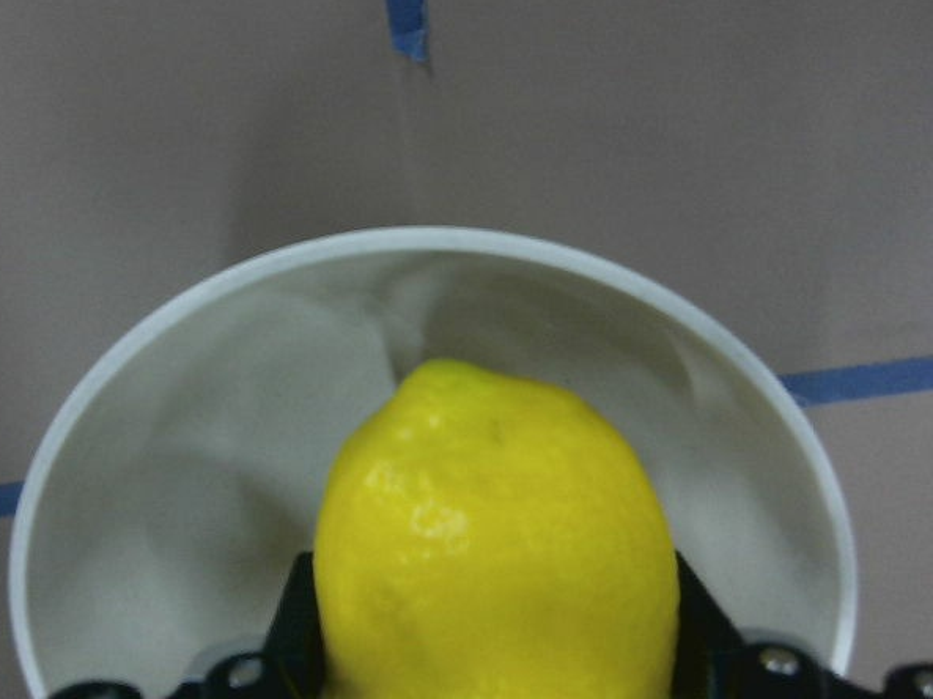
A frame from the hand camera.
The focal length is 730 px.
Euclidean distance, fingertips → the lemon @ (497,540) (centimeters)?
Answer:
Approximately 4.2 cm.
